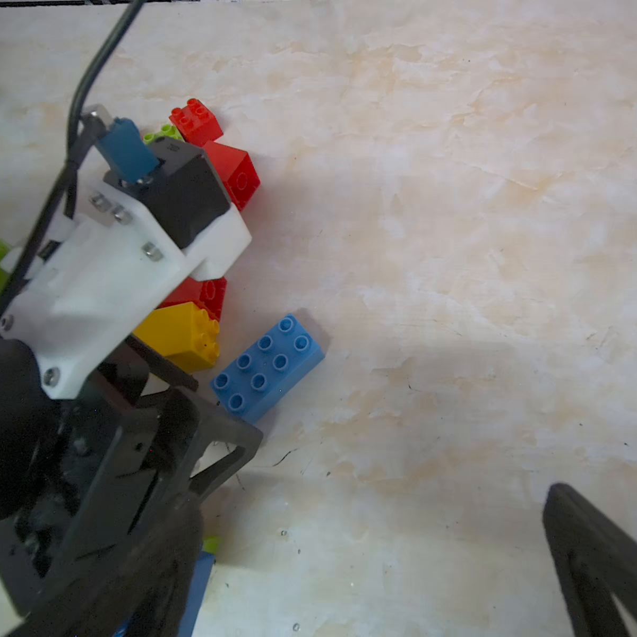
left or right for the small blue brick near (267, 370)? Easy: left.
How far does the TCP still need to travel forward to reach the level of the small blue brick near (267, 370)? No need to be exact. 118 mm forward.
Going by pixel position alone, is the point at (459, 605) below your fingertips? Yes.
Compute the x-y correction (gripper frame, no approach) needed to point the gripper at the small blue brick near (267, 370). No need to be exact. Go 67 mm left and 43 mm down.
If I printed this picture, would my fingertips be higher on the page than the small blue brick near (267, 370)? No.
